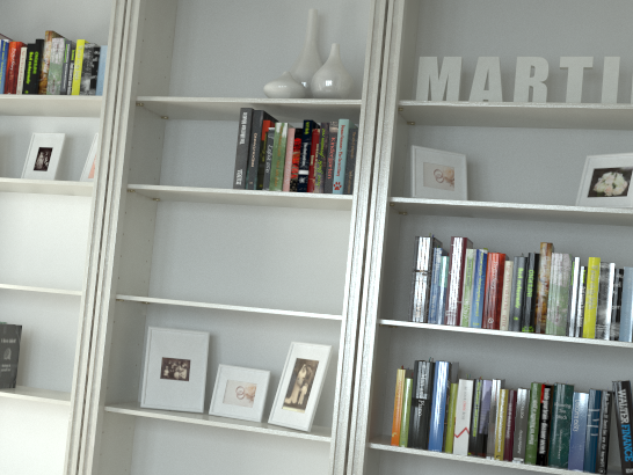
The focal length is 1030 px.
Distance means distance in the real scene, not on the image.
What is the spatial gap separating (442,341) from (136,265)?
3.86 feet

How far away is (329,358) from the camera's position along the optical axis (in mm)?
3573

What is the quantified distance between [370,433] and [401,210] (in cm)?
79

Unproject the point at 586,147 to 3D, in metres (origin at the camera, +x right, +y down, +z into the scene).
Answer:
(0.92, -0.31, 3.65)

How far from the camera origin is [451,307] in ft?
11.2

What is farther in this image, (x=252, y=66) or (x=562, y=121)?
(x=252, y=66)

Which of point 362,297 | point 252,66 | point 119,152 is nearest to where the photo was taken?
point 362,297

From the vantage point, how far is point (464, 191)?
3.56 meters

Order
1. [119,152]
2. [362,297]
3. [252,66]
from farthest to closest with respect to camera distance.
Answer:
[252,66] > [119,152] > [362,297]

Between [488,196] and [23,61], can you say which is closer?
[488,196]

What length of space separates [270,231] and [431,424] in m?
0.99

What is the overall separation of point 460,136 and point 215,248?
1012mm

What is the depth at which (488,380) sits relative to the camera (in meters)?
3.35

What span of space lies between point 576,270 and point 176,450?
1.64m

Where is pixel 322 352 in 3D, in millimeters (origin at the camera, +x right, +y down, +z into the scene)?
(21, 403, 3600)

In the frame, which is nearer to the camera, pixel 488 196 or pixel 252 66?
pixel 488 196

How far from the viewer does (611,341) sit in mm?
3239

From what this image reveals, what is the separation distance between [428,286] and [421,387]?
33 centimetres

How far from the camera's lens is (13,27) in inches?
170

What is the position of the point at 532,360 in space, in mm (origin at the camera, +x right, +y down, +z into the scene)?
(737, 425, 3616)

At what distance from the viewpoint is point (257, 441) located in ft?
12.6

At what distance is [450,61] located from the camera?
11.7 feet

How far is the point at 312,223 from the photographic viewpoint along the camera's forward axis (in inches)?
152
